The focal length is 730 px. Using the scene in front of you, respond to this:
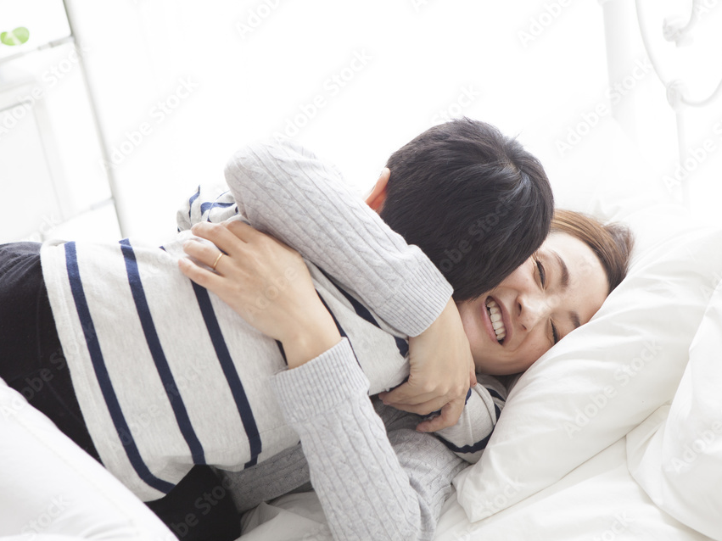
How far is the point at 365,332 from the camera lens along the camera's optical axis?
0.97 m

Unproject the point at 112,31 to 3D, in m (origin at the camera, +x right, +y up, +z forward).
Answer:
(-0.81, 0.78, 2.38)

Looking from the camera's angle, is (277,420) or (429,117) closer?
(277,420)

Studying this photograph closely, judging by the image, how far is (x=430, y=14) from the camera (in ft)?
6.79

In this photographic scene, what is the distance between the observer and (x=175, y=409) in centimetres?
90

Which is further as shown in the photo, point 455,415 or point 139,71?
point 139,71

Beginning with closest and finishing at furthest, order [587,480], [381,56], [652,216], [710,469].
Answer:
[710,469] → [587,480] → [652,216] → [381,56]

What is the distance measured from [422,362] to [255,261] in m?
0.26

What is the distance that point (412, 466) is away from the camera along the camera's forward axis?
1.06 metres

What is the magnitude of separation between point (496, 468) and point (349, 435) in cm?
25

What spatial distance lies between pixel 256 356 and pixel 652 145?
48.0 inches

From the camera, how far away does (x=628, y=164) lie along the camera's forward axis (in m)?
1.52

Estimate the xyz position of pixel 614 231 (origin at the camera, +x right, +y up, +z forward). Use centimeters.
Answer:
(48, 7, 136)

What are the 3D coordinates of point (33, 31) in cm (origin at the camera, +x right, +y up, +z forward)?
(-103, 75, 232)

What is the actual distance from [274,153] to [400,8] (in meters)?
1.29

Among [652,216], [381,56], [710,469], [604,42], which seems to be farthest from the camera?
[381,56]

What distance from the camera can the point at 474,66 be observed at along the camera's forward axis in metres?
2.06

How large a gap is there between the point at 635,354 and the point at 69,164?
6.45ft

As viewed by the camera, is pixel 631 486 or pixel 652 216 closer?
pixel 631 486

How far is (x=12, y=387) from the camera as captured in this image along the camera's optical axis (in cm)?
91

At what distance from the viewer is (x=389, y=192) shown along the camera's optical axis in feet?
3.54

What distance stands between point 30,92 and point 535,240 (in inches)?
71.7

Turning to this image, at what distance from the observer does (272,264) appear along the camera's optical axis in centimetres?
95
